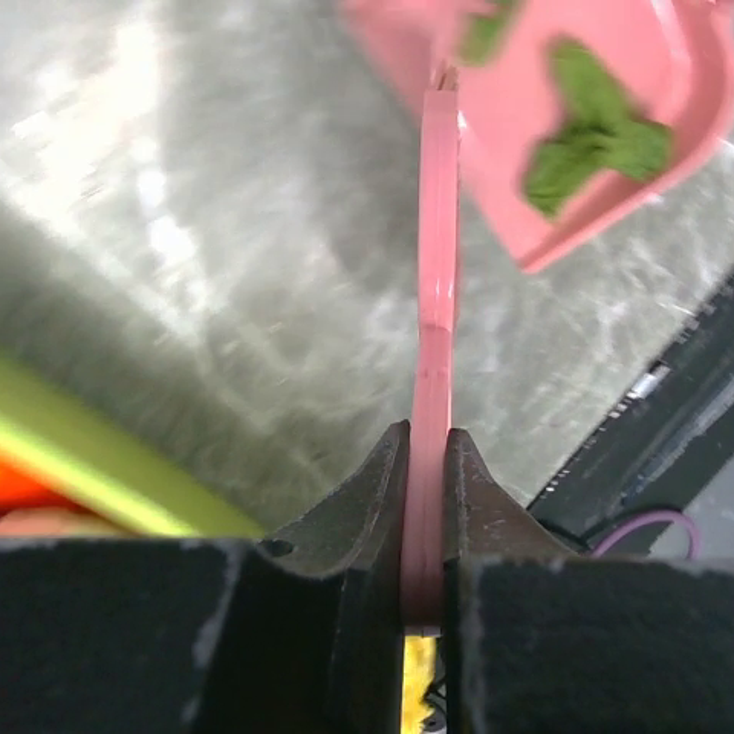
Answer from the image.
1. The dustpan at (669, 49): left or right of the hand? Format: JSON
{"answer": "right"}
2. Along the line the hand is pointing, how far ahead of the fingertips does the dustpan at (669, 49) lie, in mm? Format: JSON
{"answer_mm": 210}
